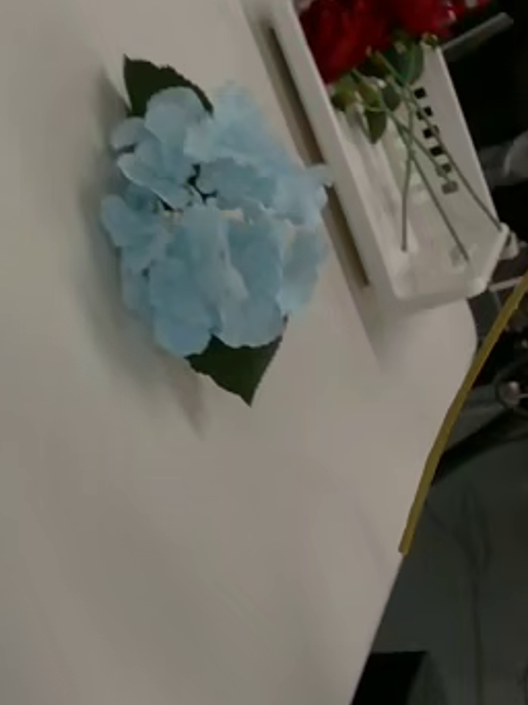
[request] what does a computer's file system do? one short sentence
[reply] It organizes how data is stored and found on a drive.
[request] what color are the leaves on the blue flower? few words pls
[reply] dark green
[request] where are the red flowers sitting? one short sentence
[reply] The red flowers are in a white plastic tray.
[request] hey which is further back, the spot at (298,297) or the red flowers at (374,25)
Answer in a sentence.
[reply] Of the pair the spot at (298,297) and the red flowers at (374,25), the one farther out is the red flowers at (374,25).
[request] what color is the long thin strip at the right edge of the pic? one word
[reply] Yellow
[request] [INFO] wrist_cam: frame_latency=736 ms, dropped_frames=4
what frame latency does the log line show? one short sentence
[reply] The frame latency is 736 ms.
